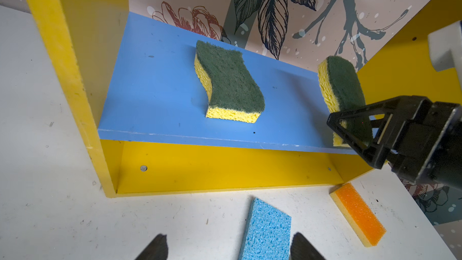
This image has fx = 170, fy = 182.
Taking x to grow rightward, would the offset dx = x_centre - x_object for the blue board located at <155, 106> be negative or positive?
a. positive
b. negative
a. positive
Where would you grab the orange sponge located at <368, 228>, its left or right side, to pull it out toward the nearest side edge of the image?
a. left
b. right
b. right
To get the blue board located at <155, 106> more centred, should the arm rotate the camera a bit right?
a. yes
b. no
b. no
